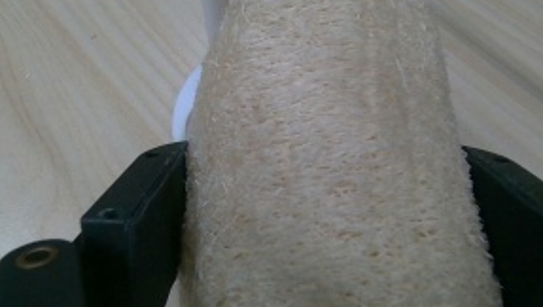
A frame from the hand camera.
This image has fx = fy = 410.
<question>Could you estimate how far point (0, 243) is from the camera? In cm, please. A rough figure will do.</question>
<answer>13 cm.</answer>
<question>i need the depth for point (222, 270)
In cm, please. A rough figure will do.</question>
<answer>7 cm.</answer>
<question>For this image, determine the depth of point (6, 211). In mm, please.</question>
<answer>136 mm.</answer>
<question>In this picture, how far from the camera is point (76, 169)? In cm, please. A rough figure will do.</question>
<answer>14 cm.</answer>
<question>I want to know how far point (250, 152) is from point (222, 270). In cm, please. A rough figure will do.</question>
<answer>2 cm.</answer>
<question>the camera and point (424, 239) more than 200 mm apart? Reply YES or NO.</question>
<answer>NO.</answer>
